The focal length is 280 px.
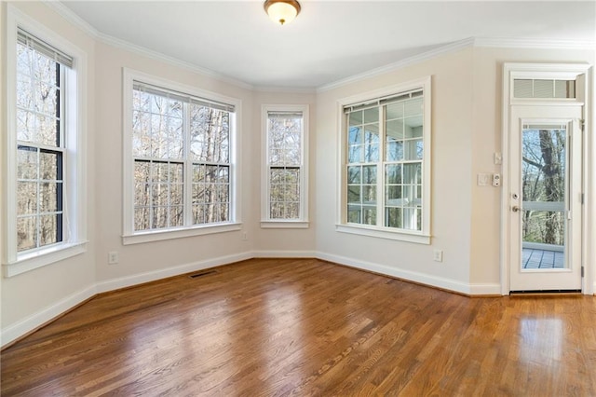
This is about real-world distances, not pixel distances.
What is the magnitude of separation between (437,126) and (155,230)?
3.67m

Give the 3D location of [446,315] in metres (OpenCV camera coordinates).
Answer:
(1.37, 1.08, 2.62)

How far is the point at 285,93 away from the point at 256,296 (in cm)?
319

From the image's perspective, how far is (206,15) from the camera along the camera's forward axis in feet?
8.85

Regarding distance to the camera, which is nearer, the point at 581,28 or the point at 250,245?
the point at 581,28

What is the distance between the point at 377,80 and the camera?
393 centimetres

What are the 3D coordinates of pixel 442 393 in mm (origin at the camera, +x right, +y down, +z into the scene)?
(821, 1107, 1614)

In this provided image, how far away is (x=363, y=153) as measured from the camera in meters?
4.21

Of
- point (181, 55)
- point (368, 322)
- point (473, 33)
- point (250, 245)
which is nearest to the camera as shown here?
point (368, 322)

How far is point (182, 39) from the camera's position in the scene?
3.15m

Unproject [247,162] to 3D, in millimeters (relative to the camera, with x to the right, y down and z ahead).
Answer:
(-814, -575, 4566)

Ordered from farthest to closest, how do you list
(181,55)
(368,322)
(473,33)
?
(181,55)
(473,33)
(368,322)

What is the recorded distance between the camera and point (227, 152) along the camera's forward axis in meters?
4.42

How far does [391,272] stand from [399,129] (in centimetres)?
191

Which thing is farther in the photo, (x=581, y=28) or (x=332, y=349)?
(x=581, y=28)

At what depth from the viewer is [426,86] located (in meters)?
3.43

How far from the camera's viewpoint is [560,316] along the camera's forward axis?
2.60 meters

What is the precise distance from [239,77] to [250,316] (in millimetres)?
3348

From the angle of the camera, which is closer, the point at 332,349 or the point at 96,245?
the point at 332,349

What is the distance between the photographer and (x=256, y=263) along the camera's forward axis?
4.39 meters

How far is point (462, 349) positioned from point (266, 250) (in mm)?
3148

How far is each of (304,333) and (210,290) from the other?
142 centimetres

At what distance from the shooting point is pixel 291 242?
470 centimetres
